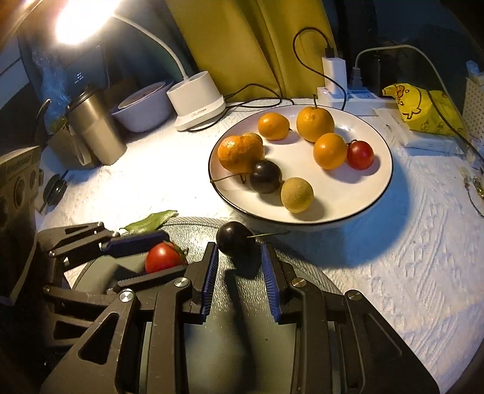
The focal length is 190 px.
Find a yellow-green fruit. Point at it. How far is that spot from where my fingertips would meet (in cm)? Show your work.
Where the fingertips would meet: pixel (241, 249), depth ~ 12.9 cm
Yellow-green fruit: pixel (296, 190), depth ~ 13.1 cm
Ahead = object depth - fingertip depth = 13.1 - 12.9 = 0.2 cm
Right of the fingertips ~ 4.0 cm
Down from the fingertips ~ -4.2 cm
Straight-line distance = sqrt(ahead**2 + right**2 + down**2) = sqrt(0.2**2 + 4.0**2 + (-4.2)**2) = 5.8 cm
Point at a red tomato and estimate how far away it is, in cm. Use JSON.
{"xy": [360, 156], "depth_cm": 13.9}
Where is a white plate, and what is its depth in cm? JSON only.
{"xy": [345, 192], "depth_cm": 14.2}
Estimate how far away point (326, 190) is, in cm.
14.9
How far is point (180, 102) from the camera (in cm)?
31.2
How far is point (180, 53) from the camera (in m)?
0.268
